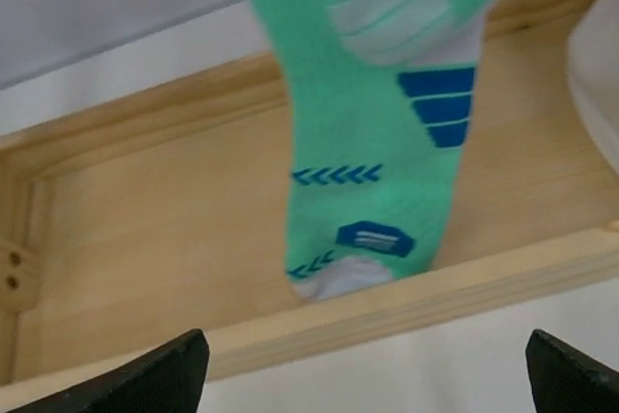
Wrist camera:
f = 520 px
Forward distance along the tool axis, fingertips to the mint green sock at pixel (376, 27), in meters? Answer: about 0.109 meters
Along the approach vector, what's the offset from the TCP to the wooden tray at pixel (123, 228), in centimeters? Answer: about 21.8 centimeters
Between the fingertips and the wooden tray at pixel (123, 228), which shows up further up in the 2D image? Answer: the wooden tray at pixel (123, 228)
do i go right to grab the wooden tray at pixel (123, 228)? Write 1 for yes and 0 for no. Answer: 0
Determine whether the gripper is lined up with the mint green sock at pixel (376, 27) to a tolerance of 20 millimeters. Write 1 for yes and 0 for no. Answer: 0
